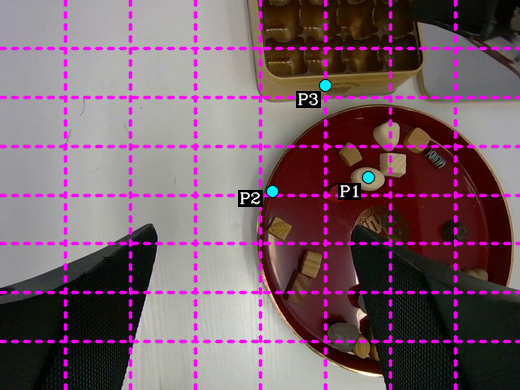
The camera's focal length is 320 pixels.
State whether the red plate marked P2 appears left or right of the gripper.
Right.

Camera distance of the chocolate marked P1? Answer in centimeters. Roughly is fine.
37 centimetres.

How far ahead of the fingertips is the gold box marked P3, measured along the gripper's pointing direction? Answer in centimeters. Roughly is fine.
24 centimetres.

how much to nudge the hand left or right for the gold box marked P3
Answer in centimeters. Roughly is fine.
8 centimetres right.

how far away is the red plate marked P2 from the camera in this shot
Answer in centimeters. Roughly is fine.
36 centimetres.

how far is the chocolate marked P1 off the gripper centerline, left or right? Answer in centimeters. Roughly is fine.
13 centimetres right.

